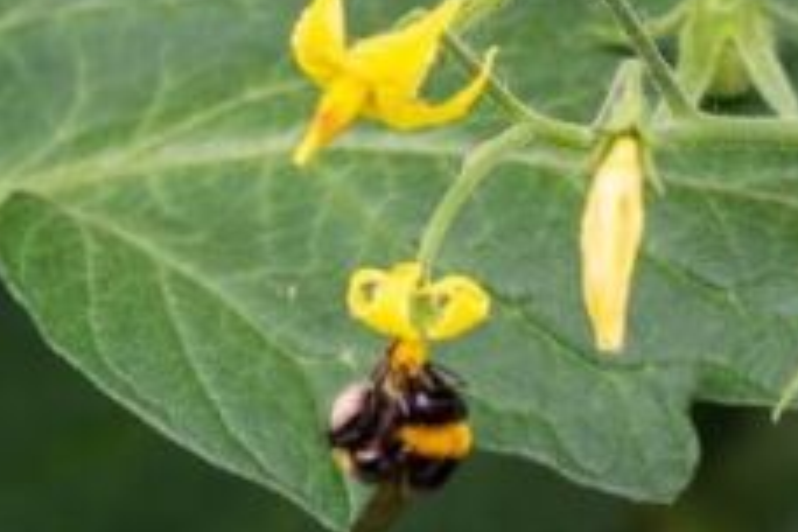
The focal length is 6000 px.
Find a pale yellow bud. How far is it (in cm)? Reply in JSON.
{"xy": [614, 239], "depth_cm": 53.1}
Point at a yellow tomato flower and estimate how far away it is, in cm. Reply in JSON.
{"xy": [372, 64], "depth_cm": 52.9}
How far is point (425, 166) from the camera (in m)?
0.569
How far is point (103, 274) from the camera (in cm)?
56.4
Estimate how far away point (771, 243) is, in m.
0.559
